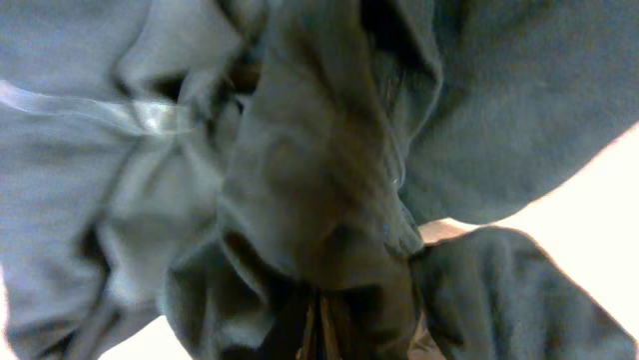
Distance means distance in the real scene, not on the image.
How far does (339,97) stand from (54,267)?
0.112 m

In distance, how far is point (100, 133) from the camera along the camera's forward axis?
10.1 centimetres

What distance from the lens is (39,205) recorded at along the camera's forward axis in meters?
0.103

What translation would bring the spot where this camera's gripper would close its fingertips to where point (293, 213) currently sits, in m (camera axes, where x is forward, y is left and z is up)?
(0.002, 0.007, 0.024)

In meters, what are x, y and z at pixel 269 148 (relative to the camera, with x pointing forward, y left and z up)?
(0.101, 0.015, 0.009)

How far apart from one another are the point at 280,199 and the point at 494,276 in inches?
3.90

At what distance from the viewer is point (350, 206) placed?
0.324 ft

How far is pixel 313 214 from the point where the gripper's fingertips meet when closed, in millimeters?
24

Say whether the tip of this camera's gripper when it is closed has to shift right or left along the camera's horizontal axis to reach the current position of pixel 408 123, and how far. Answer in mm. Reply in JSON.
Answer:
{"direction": "right", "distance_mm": 33}

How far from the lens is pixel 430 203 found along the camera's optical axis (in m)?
0.132

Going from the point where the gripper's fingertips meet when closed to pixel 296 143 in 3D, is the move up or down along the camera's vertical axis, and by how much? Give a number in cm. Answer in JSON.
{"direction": "up", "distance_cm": 4.6}

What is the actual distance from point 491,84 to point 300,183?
0.077 metres

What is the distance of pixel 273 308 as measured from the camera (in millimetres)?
99

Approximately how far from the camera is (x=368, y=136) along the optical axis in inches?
4.01

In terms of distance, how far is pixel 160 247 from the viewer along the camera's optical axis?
11.6cm

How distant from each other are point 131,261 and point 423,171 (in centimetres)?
11.2

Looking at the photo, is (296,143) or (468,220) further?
(468,220)

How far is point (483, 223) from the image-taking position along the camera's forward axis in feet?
0.457

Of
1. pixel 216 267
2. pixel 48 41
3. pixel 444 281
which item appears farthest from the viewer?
pixel 444 281

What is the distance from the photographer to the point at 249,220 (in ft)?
0.327

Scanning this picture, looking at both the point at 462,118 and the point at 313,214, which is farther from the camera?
the point at 462,118

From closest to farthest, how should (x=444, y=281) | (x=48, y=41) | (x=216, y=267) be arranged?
(x=48, y=41) < (x=216, y=267) < (x=444, y=281)

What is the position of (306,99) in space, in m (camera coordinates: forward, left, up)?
(0.100, 0.003, 0.024)

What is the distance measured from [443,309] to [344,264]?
0.209ft

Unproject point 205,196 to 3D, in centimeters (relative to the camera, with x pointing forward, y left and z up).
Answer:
(11.4, 3.9, -0.6)

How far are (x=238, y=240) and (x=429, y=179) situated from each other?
0.248 ft

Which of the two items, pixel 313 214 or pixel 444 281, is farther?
pixel 444 281
